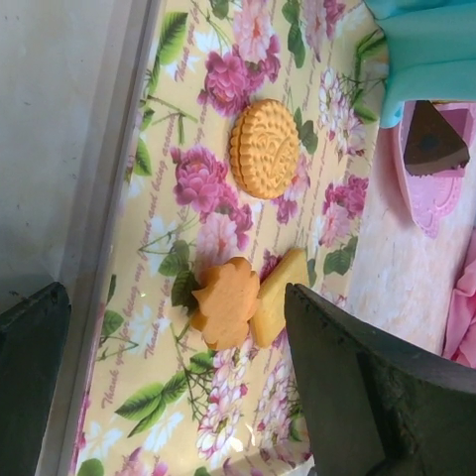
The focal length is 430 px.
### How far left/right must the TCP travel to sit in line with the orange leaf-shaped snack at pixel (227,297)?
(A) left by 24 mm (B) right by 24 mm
(B)

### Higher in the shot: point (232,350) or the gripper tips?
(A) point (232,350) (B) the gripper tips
(B)

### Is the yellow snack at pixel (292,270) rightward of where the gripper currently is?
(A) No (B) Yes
(B)

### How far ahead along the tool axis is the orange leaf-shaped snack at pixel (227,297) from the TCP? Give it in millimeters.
24 mm

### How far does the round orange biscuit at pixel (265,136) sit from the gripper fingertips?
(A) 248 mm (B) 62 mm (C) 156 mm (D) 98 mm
(D)

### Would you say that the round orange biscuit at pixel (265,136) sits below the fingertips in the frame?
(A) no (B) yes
(A)

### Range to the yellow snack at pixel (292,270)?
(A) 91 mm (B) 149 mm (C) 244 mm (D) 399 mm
(C)

